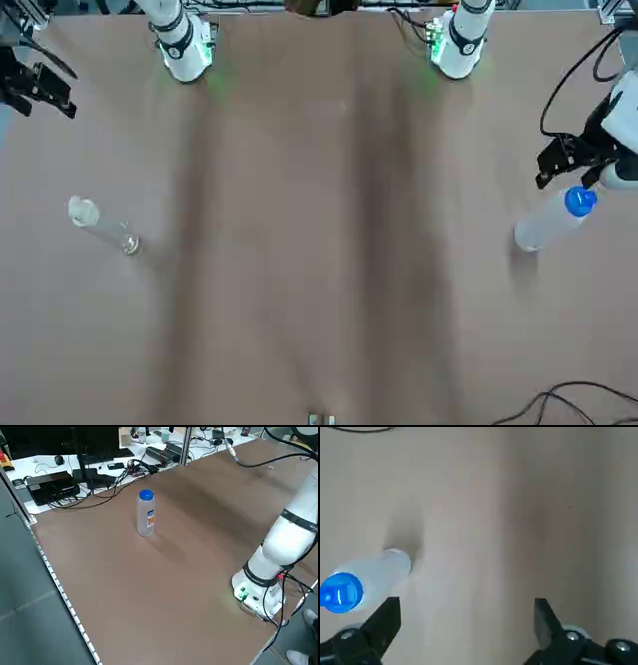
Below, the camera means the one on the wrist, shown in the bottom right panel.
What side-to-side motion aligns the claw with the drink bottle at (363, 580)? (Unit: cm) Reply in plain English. Centering the tool tip on the drink bottle at (363, 580) calls for a sideways translation of 19.1 cm left.
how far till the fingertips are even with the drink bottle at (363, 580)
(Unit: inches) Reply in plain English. The drink bottle at (363, 580) lies ahead of the gripper tips, along the gripper axis, by 8.3 in.
